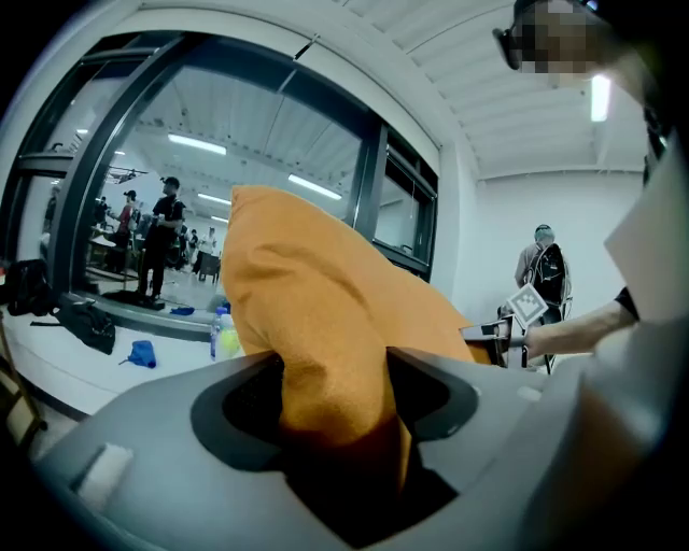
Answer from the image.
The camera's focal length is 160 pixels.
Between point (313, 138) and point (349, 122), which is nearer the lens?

point (349, 122)

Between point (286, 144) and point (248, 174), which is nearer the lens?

point (286, 144)

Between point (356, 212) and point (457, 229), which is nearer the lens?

point (356, 212)

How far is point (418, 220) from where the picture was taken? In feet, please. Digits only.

5.3

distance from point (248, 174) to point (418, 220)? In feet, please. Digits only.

12.9

